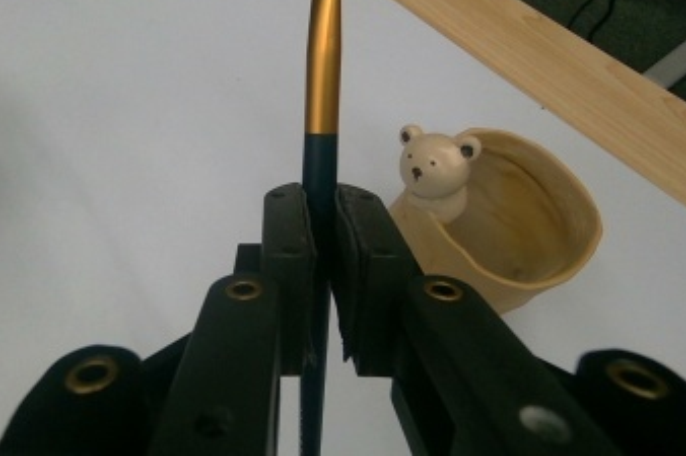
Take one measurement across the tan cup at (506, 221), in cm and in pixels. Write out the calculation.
True span: about 8.1 cm
Edges: (401, 163), (583, 265)
Span in pixels = sqrt((583 - 401)^2 + (265 - 163)^2) = 209 px
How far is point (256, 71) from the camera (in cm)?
33.0
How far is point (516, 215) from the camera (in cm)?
23.2
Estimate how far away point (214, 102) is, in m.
0.32
